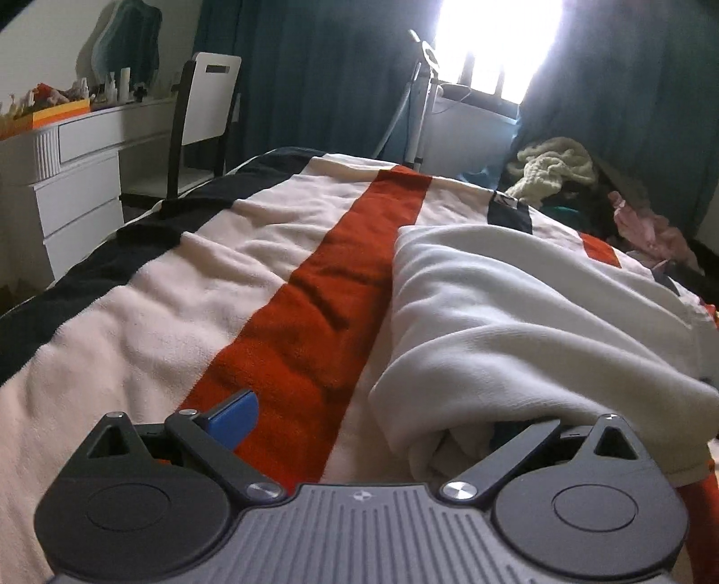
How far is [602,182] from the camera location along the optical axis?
1.107m

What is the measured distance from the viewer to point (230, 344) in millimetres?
226

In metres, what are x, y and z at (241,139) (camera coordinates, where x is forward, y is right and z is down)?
(1.574, -0.657, -0.948)

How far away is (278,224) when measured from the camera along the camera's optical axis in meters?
0.370

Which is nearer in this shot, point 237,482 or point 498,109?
point 237,482

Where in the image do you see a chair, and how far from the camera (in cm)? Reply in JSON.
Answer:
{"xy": [202, 112], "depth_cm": 96.4}

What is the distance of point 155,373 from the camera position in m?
0.183

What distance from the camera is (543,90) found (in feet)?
3.638

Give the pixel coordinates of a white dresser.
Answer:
(76,179)

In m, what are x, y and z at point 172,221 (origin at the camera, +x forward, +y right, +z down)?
(0.326, -0.214, -0.104)

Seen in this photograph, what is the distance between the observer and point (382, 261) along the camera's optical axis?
35.1 centimetres

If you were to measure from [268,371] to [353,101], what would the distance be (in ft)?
5.063

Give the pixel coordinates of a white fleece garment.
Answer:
(516,324)

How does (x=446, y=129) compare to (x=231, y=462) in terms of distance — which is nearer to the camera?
(x=231, y=462)

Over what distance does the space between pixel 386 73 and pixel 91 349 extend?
1589mm

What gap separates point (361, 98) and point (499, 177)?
0.733 meters

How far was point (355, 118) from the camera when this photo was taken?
1.402 m

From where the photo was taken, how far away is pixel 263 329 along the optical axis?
24.5 centimetres

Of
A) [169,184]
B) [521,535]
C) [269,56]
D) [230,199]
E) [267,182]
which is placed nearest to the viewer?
[521,535]

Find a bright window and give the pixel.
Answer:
(494, 40)

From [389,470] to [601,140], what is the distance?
5.852 feet
